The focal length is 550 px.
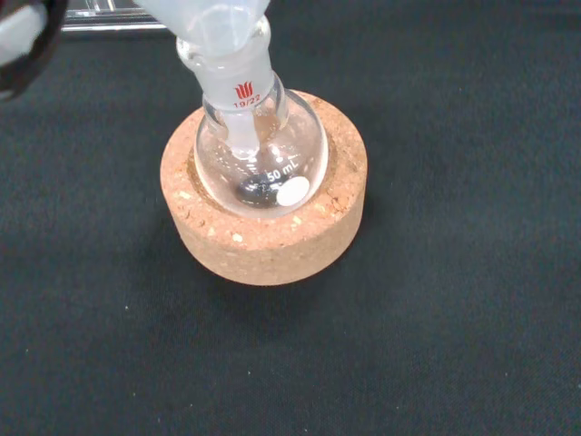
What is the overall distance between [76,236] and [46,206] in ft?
0.07

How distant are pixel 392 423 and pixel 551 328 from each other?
6.8 centimetres

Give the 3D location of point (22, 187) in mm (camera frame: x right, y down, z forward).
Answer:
(-118, -14, 244)

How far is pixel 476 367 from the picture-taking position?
7.57 inches

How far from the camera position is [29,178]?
0.808ft

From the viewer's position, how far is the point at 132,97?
27.3cm

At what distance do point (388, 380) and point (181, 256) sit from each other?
92 millimetres

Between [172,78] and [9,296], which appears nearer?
[9,296]

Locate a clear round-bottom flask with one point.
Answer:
(261,159)

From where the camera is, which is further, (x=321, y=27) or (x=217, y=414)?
(x=321, y=27)

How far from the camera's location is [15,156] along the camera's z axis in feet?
0.83

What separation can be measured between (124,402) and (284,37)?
0.20 meters

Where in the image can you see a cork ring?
(263,231)

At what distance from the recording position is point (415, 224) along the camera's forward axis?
226mm

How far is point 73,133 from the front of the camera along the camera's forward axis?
0.26 metres

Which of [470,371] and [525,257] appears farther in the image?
[525,257]

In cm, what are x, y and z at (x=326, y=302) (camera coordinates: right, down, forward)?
(1.2, 3.2, 20.8)

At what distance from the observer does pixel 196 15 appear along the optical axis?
0.14 metres

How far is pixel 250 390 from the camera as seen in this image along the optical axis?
0.625 feet
